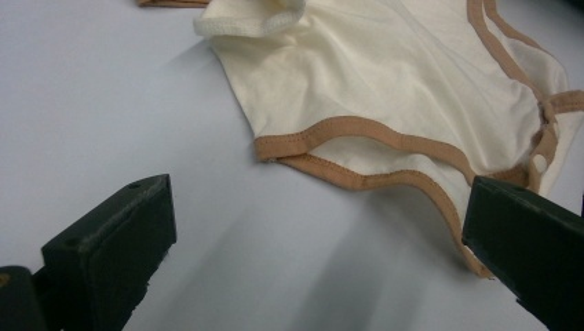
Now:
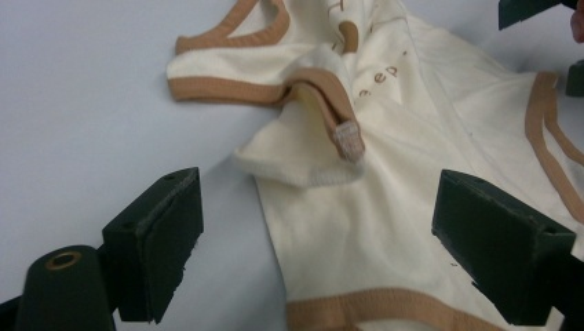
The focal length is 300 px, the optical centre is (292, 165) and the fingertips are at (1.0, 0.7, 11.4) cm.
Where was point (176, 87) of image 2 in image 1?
out of view
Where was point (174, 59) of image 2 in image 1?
out of view
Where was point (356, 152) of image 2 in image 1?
[301, 4]
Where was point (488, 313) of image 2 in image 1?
[431, 135]
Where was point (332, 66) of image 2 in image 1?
out of view
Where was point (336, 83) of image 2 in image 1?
out of view
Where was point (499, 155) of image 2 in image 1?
[444, 37]
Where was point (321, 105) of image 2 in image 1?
out of view
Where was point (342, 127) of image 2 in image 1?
out of view
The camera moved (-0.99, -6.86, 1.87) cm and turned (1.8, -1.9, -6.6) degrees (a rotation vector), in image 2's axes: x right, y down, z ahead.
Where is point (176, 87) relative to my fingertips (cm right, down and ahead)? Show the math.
Same point in image 1: out of view, so can't triangulate
Depth by eye ≈ 17.2 cm
Right of the camera = (x − centre x) × depth / focal length = (176 − 292) × 17.2 / 300 = -6.7 cm
Down from the camera = (y − centre y) × depth / focal length = (87 − 165) × 17.2 / 300 = -4.5 cm
Offset = (right, down, depth) − fingertips = (-6.7, -4.5, 17.2) − (1.0, 0.7, 11.4) = (-7.7, -5.2, 5.8) cm
Would the fingertips close on that exact spot? no
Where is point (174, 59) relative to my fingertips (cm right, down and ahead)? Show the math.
Same point in image 1: out of view, so can't triangulate
Depth by eye ≈ 18.3 cm
Right of the camera = (x − centre x) × depth / focal length = (174 − 292) × 18.3 / 300 = -7.2 cm
Down from the camera = (y − centre y) × depth / focal length = (59 − 165) × 18.3 / 300 = -6.5 cm
Offset = (right, down, depth) − fingertips = (-7.2, -6.5, 18.3) − (1.0, 0.7, 11.4) = (-8.2, -7.2, 6.9) cm
Would the fingertips close on that exact spot? no
